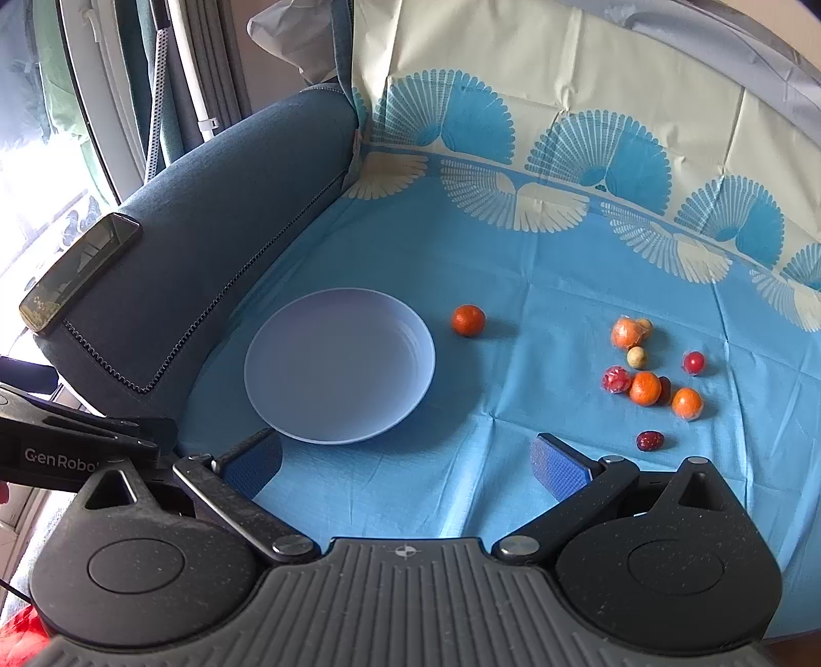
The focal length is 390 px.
Operator: Is it a mistake to try to cover the single orange fruit at (468, 320) with a cloth cut exactly to the outline of the empty pale blue plate at (338, 367)? Answer in JSON.
Robot: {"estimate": "no"}
Operator: Would someone be mistaken to describe the empty pale blue plate at (338, 367) as smaller than the single orange fruit at (468, 320)? Answer in JSON.
Robot: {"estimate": "yes"}
